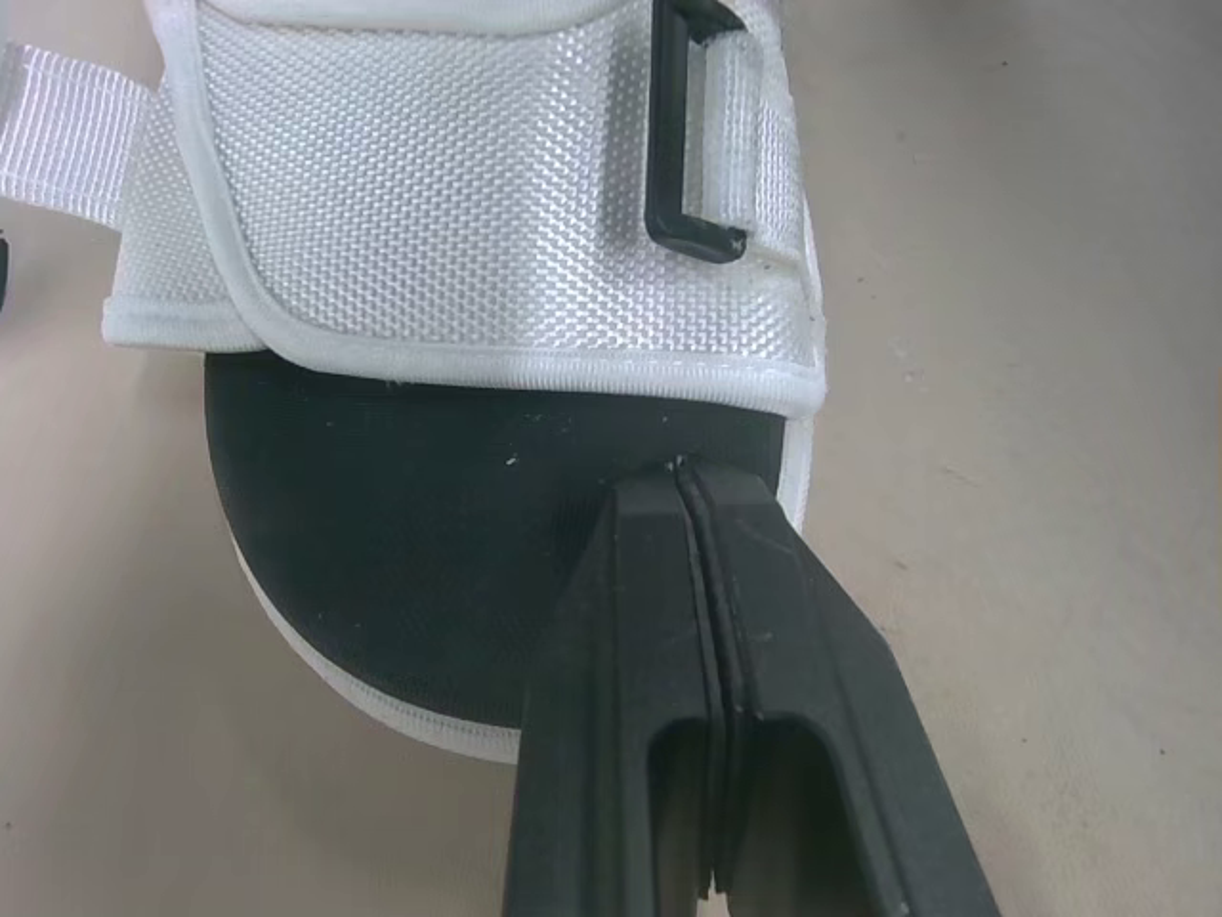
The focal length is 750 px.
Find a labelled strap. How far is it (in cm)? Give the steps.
Pixel: (69, 113)
Edges: (44, 207), (78, 62)
Size in pixels = sqrt((78 - 44)^2 + (207 - 62)^2) = 149 px
Physical size ≈ 2.6 cm
Distance = focal length * physical size / size in pixels = 750 * 2.6 / 149 = 13.1 cm
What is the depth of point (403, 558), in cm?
10.0
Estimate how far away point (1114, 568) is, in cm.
11.2
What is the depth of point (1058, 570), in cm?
11.3
